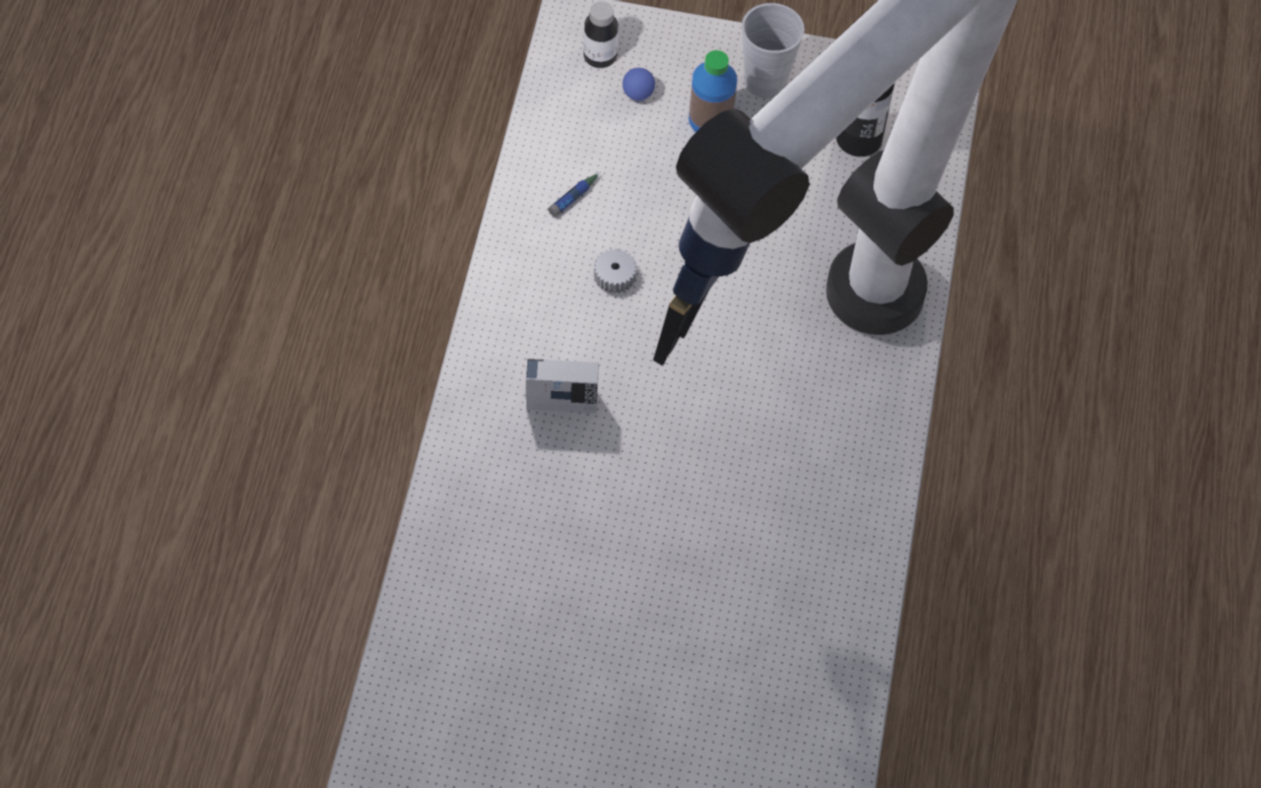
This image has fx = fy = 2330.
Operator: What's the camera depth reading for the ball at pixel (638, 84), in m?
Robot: Roughly 2.97 metres.
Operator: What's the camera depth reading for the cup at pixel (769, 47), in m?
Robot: Roughly 3.01 metres.
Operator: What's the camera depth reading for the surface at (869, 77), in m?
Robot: Roughly 2.32 metres.
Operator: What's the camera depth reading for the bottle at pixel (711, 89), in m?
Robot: Roughly 2.90 metres.
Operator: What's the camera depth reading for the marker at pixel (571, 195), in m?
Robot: Roughly 2.91 metres.
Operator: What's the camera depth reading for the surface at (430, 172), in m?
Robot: Roughly 3.69 metres.
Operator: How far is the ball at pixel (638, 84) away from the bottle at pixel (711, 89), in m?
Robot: It's about 0.11 metres.
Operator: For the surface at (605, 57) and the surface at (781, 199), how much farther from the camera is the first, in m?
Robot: Around 0.68 metres deeper.
